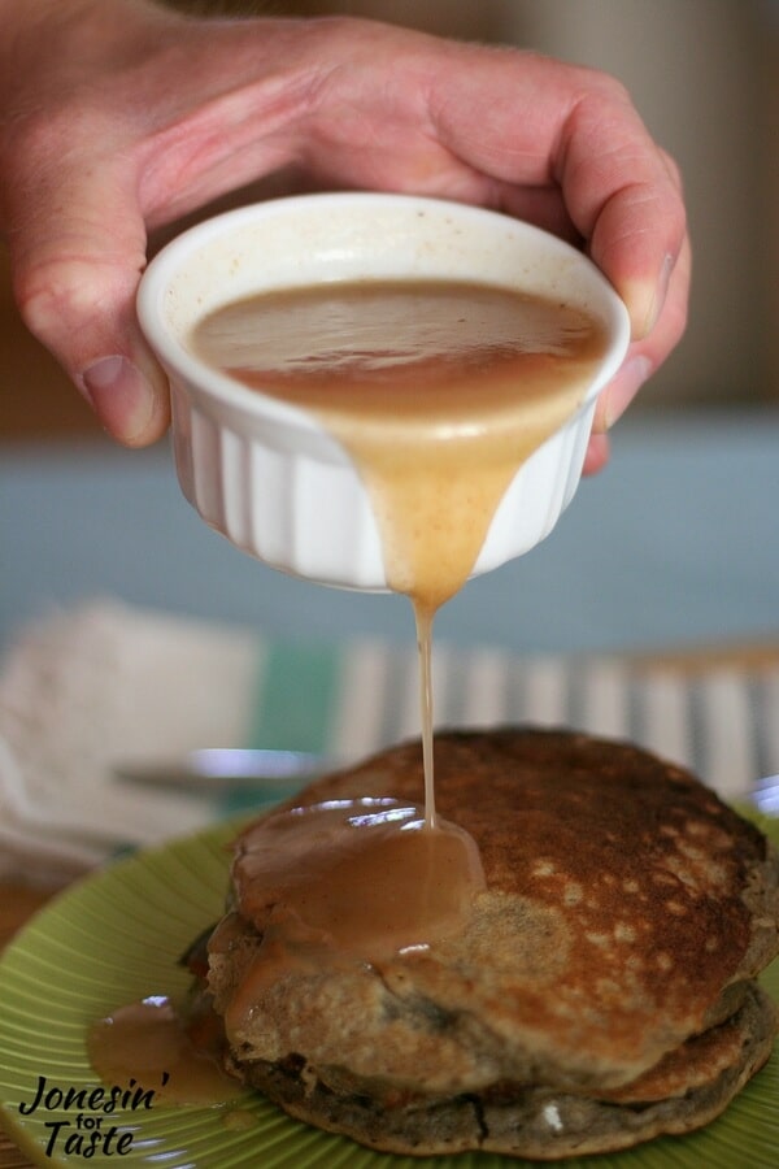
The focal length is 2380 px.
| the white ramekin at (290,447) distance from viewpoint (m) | 0.415 |
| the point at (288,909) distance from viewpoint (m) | 0.449 |
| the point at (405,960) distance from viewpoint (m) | 0.438 |
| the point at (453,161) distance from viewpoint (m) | 0.570 |
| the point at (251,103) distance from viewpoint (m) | 0.539 |
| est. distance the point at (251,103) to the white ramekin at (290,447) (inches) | 6.0 |
